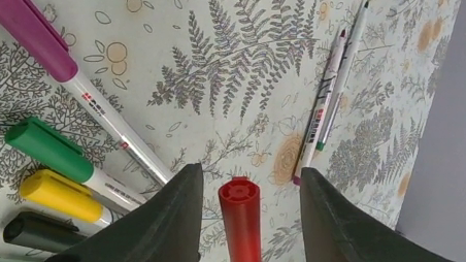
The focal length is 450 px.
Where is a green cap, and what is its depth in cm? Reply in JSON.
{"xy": [31, 136], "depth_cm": 17.6}
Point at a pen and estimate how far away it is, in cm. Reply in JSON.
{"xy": [10, 5], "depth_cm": 15.7}
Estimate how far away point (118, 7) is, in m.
0.200
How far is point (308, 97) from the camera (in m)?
0.362
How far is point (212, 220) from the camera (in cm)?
31.1
